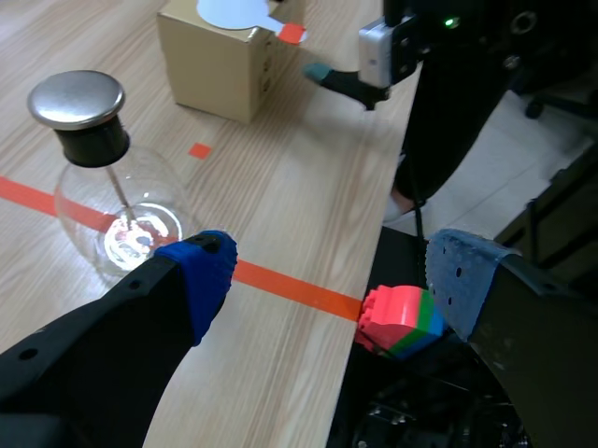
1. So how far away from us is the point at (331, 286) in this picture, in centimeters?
I'd say 33 centimeters.
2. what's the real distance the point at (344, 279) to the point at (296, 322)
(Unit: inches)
2 inches
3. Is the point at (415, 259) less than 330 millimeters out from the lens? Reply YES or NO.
NO
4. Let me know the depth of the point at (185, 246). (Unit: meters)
0.11 meters from the camera.
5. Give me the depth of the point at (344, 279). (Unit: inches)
13 inches or so.
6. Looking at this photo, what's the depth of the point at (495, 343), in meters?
The camera is 0.10 meters from the point at (495, 343).
